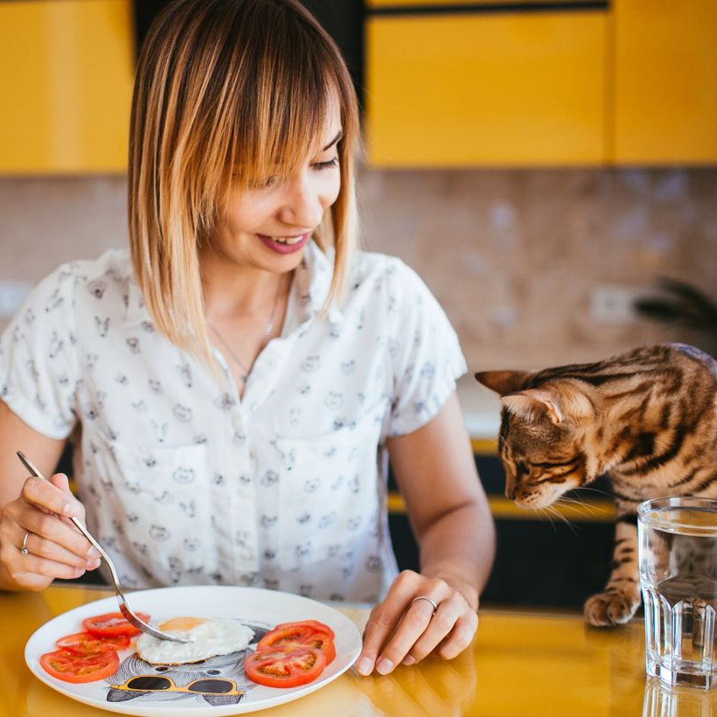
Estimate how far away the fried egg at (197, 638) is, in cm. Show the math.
Endpoints: (138, 655), (250, 628)
True span ≈ 9.8 cm
Span in pixels = √((250 − 138)² + (655 − 628)²) = 115 px
Focal length ≈ 1010 px
Depth = focal length × true span ÷ span in pixels = 1010 × 9.8 ÷ 115 = 86.1 cm
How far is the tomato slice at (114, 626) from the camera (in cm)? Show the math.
Endpoints: (84, 631), (136, 627)
True span ≈ 4.6 cm
Span in pixels = √((136 − 84)² + (631 − 627)²) = 52 px
Depth = focal length × true span ÷ span in pixels = 1010 × 4.6 ÷ 52 = 89.3 cm
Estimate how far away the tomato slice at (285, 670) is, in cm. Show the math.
Endpoints: (244, 672), (328, 662)
True span ≈ 6.7 cm
Span in pixels = √((328 − 244)² + (672 − 662)²) = 85 px
Depth = focal length × true span ÷ span in pixels = 1010 × 6.7 ÷ 85 = 79.6 cm
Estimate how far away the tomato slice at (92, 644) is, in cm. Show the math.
Endpoints: (57, 640), (129, 647)
True span ≈ 6.2 cm
Span in pixels = √((129 − 57)² + (647 − 640)²) = 72 px
Depth = focal length × true span ÷ span in pixels = 1010 × 6.2 ÷ 72 = 87.0 cm
